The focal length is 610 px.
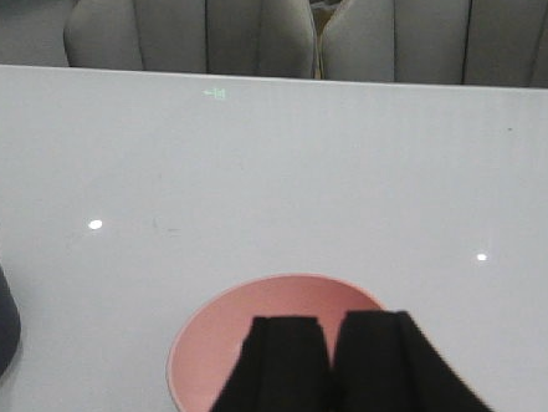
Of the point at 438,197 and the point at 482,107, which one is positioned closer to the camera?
the point at 438,197

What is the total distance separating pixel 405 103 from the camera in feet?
2.589

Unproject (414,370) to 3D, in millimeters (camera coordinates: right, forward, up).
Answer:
(21, 91, -24)

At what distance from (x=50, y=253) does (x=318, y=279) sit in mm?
275

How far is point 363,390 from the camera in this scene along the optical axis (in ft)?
0.283

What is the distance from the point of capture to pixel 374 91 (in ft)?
2.722

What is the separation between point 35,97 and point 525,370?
2.478 feet

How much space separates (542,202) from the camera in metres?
0.567

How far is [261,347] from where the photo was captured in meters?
0.100

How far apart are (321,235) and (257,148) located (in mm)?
193

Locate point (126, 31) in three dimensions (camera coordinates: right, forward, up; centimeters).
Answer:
(-28.2, 119.6, 33.4)

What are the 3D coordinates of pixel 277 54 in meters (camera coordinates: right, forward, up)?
(0.007, 1.104, 0.274)

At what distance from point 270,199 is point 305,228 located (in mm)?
64

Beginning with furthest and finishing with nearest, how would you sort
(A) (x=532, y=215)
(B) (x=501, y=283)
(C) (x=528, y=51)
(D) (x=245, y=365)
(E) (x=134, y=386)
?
(C) (x=528, y=51), (A) (x=532, y=215), (B) (x=501, y=283), (E) (x=134, y=386), (D) (x=245, y=365)

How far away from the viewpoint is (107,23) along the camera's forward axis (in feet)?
3.849

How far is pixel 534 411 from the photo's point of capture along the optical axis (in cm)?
37.4

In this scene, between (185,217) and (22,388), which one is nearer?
(22,388)

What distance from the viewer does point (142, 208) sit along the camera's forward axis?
2.026 feet

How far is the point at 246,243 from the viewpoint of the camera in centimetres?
55.1

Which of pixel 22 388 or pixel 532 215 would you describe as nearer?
pixel 22 388

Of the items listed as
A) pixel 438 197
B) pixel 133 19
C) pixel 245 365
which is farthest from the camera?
pixel 133 19

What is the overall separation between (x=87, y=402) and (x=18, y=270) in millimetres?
179

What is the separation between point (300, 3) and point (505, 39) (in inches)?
14.12
